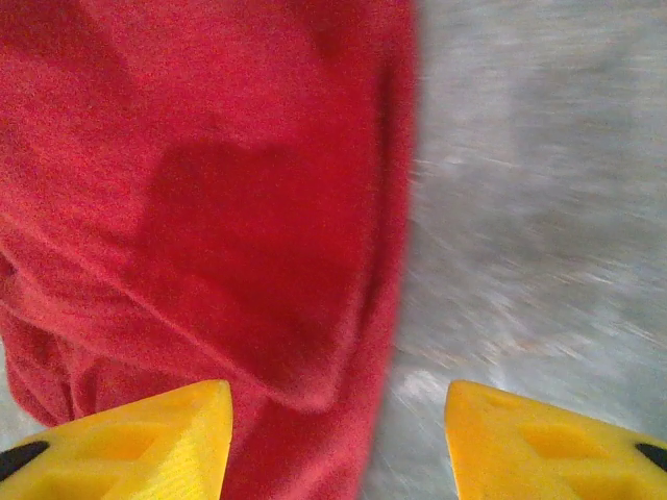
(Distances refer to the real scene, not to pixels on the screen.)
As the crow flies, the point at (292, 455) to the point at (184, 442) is 4.0 in.
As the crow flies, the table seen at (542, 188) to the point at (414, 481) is 4.8 in.
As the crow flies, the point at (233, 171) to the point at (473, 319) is 3.7 in.
